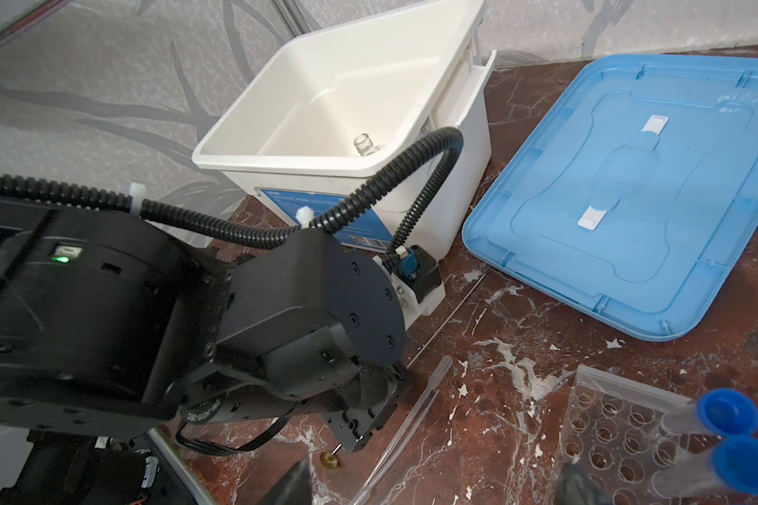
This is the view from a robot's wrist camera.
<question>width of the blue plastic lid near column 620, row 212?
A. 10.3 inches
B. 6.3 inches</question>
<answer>A.</answer>
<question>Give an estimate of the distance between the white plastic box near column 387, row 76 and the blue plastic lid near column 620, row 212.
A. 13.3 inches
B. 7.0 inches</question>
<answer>A.</answer>
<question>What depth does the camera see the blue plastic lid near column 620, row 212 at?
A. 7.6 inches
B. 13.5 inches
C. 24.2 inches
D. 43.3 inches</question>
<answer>B.</answer>
